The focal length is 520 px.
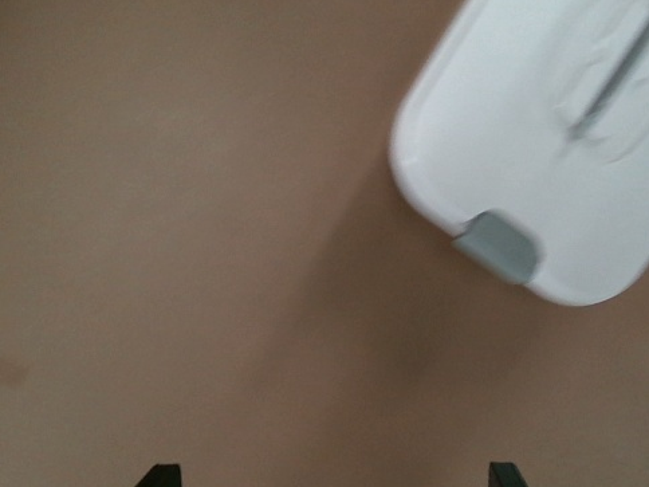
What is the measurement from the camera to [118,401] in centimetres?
50.8

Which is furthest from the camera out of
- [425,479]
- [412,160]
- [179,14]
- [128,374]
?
[425,479]

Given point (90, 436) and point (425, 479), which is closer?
point (90, 436)

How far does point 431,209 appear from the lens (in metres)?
0.375

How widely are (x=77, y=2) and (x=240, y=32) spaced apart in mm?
131

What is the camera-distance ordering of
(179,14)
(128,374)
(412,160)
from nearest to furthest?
(412,160) < (179,14) < (128,374)

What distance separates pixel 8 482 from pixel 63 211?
270mm

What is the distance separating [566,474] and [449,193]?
0.432 meters

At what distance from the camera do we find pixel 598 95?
37.4 cm

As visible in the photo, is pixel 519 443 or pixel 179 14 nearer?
pixel 179 14

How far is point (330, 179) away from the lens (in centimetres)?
49.8

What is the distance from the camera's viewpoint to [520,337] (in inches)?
21.54

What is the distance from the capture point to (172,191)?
48.5 cm

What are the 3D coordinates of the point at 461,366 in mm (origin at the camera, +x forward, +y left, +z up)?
(544, -149, -133)

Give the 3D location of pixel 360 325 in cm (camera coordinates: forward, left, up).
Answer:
(52.3, -3.7, -8.3)

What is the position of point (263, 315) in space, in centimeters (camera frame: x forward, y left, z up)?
(51.1, 5.9, -7.1)

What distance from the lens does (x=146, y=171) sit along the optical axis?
48.0 centimetres

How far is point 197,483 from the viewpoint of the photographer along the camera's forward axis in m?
0.530

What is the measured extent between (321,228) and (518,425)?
0.322 m

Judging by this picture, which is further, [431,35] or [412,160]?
[431,35]

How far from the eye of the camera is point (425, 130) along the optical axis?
36.4cm

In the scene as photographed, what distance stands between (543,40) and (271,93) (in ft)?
0.766

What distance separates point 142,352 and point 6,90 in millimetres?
250
